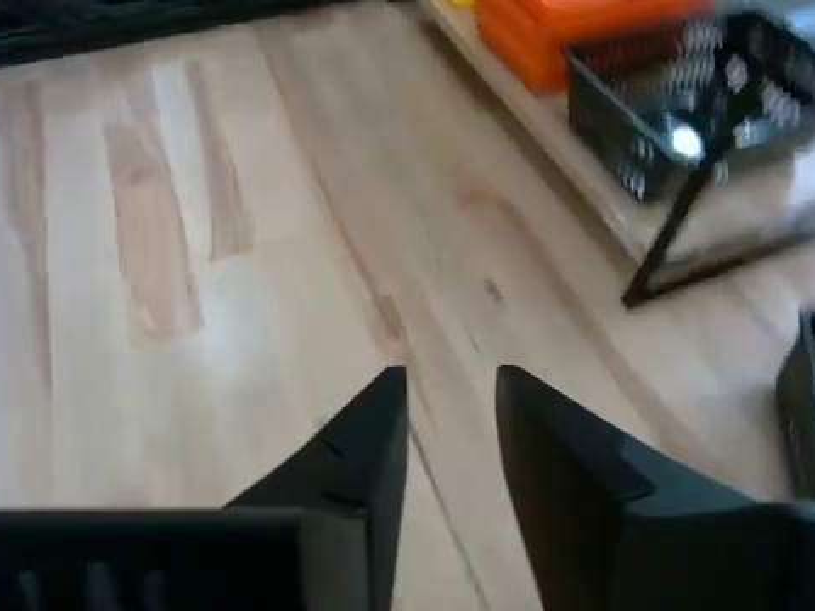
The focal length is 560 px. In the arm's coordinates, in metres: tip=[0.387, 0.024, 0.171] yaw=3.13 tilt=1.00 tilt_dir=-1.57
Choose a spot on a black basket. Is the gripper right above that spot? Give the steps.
Black basket: pixel (659, 77)
Going straight down, the gripper lands at: (435, 581)
Offset right in the picture: about 0.155 m
Offset up in the picture: about 0.294 m
Picture right, in the arm's axes = (cos(yaw), sin(yaw)) = (cos(3.13), sin(3.13)) = (-1.000, 0.012)
Picture up, in the arm's axes = (-sin(yaw), cos(yaw)) = (-0.012, -1.000)
Move = offset right * picture right + offset up * picture up = 0.155 * (-1.000, 0.012) + 0.294 * (-0.012, -1.000) = (-0.159, -0.292) m
Goal = tip + move = (0.387, 0.024) + (-0.159, -0.292) = (0.228, -0.268) m
Length of the move = sqrt((-0.159)^2 + (-0.292)^2) = 0.332 m
Lined up (within 0.02 m)? 0.332 >= 0.02, so no
